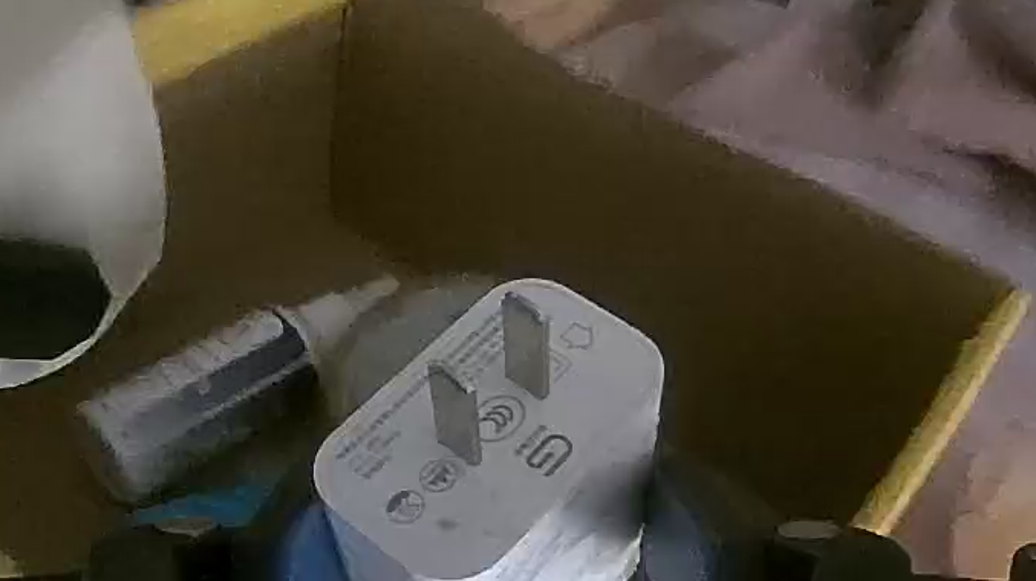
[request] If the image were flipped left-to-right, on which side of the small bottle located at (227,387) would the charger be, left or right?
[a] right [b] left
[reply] b
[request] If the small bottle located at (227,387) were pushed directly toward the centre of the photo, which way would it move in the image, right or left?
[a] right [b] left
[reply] a
